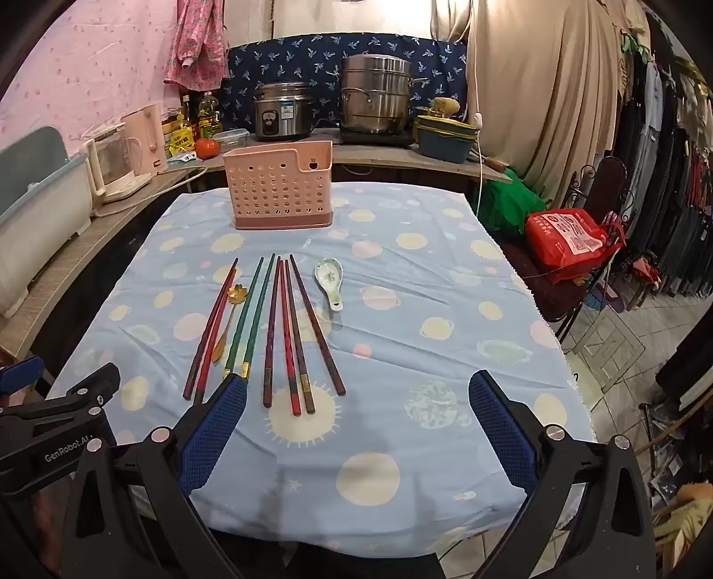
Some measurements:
**how far is it the pink perforated utensil holder at [278, 191] to the white ceramic spoon at [330, 277]
No need to be exact.**
19 cm

**From the spot at pixel [263, 433], how far is the spot at pixel [522, 453]? No need to be exact.**
21 cm

**From the camera, how far is the white ceramic spoon at [330, 277]? No need to be exact.**
37 cm

**Using depth, how far is the spot at pixel [434, 393] from the red bag at [568, 240]? No need to be exact.**
95 cm

